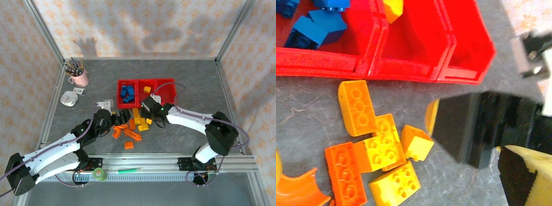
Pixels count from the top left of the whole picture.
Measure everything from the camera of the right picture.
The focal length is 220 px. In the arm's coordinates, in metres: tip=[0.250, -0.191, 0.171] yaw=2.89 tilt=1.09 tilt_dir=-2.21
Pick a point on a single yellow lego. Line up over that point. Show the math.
Single yellow lego: pixel (392, 5)
Where the gripper would land: (296, 179)
Gap right in the picture ≈ 0.093 m
Gap up in the picture ≈ 0.249 m
Picture right, in the arm's axes = (cos(yaw), sin(yaw)) = (cos(2.89), sin(2.89)) = (-0.969, 0.249)
Picture up, in the arm's axes = (-sin(yaw), cos(yaw)) = (-0.249, -0.969)
Move = gap right × picture right + gap up × picture up = 0.093 × (-0.969, 0.249) + 0.249 × (-0.249, -0.969) = (-0.152, -0.218) m
Target = tip + move = (0.250, -0.191) + (-0.152, -0.218) = (0.098, -0.409) m
Distance to move = √((-0.152)² + (-0.218)²) = 0.266 m
Already lined up (within 0.02 m)? 0.266 ≥ 0.02, so no
